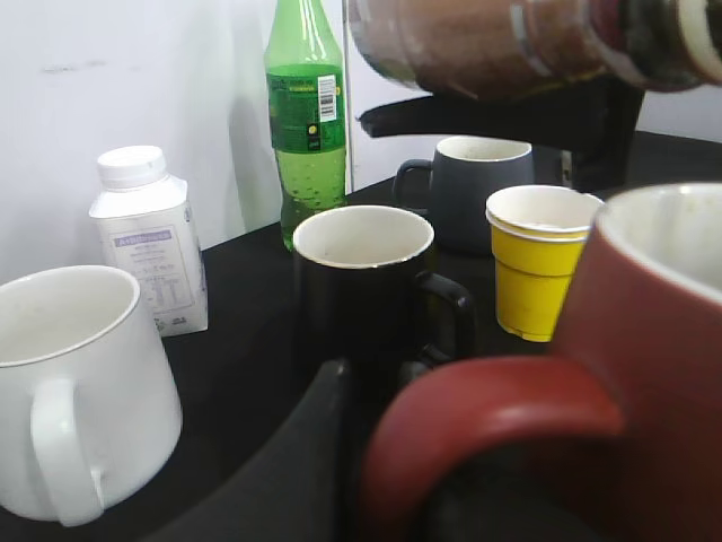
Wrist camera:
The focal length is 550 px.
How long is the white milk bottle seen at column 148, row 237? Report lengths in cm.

approx. 12.5 cm

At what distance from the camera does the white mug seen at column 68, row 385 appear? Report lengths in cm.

approx. 22.1 cm

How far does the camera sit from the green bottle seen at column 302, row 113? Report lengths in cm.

approx. 42.2 cm

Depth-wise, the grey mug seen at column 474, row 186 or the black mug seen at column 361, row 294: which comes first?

the black mug

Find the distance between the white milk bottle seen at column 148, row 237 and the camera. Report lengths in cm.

approx. 34.3 cm

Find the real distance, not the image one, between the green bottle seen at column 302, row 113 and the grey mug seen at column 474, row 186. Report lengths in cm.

approx. 14.7 cm

